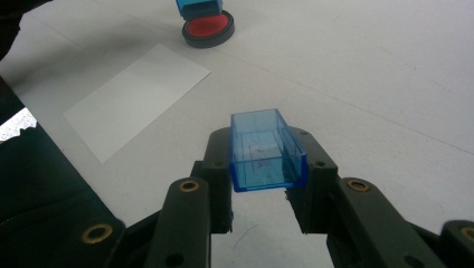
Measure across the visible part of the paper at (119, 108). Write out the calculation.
Actual size ≈ 14.5 cm
Edges: (83, 138), (182, 57)
Apparent size = √((182 - 83)² + (138 - 57)²) = 128 px
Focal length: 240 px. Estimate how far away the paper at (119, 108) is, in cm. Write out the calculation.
Distance from the camera = focal length × actual size / apparent size = 240 × 14.5 / 128 = 27.2 cm
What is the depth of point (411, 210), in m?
0.160
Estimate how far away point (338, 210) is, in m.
0.070
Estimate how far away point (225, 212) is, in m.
0.079
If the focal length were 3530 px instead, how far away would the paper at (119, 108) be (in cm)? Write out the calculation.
Distance from the camera = focal length × actual size / apparent size = 3530 × 14.5 / 128 = 399.9 cm
